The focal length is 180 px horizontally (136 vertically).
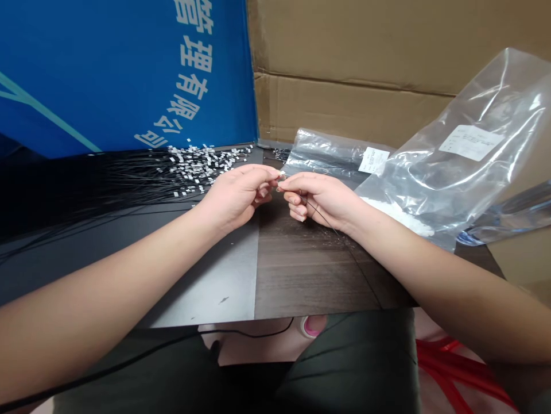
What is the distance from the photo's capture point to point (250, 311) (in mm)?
221

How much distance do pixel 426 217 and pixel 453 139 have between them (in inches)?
6.75

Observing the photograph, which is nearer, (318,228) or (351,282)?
(351,282)

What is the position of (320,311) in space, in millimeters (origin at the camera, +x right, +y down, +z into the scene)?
(55, 168, 217)

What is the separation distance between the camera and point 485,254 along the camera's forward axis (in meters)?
0.26

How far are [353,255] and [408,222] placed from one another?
5.23 inches

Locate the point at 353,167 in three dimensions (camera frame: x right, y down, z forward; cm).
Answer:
(16.6, -11.2, 37.2)

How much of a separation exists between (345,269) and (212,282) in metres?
0.18

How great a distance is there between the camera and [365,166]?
36.3cm

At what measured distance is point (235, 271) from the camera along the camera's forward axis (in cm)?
25.6

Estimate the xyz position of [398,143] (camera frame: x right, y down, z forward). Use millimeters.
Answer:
(276, -188, 380)

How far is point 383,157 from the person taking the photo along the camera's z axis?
36.3cm

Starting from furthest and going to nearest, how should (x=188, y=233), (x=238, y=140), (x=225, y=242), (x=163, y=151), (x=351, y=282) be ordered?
(x=238, y=140), (x=163, y=151), (x=225, y=242), (x=351, y=282), (x=188, y=233)

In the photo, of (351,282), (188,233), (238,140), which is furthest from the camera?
(238,140)

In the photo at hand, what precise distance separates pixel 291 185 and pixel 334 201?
6.3 cm

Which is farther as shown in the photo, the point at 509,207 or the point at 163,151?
the point at 163,151

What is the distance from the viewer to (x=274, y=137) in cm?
42.7

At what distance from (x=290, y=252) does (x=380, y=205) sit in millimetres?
201

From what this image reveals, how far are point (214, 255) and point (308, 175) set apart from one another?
20.5 cm

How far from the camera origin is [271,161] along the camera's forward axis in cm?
43.2

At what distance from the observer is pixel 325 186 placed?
0.22 meters

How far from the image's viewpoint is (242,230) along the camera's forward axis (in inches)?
11.90
